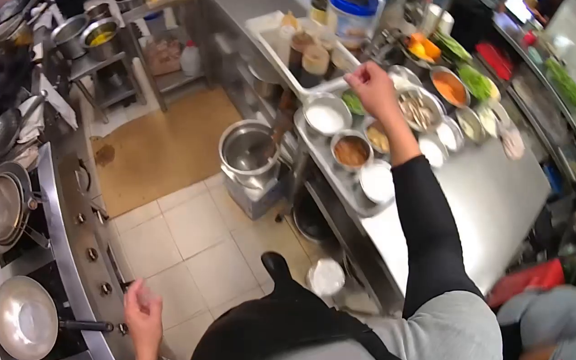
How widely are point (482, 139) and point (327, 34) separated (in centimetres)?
61.1

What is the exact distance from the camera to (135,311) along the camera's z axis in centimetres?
43.1

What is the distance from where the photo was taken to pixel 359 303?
133.5 cm

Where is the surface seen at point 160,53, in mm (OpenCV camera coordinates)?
(-865, -885, 1653)

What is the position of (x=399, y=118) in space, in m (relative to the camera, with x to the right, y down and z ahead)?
(0.194, -0.105, 0.450)

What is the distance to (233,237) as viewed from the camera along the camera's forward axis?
1489mm

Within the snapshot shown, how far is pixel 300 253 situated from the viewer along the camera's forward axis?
149.8 centimetres

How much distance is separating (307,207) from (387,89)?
112.5 cm

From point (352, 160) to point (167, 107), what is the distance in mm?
1546

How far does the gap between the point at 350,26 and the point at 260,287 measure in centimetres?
128.3

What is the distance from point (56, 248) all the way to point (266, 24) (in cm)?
100.3

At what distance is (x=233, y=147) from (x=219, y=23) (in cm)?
75.6

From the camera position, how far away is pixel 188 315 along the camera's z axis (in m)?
1.30

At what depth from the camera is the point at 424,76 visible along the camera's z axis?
84.9cm

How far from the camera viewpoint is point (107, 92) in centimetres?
175.1

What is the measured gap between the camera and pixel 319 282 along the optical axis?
1.22m

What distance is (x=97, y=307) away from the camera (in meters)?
0.66

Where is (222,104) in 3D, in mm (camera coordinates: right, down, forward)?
(-453, -525, 1866)
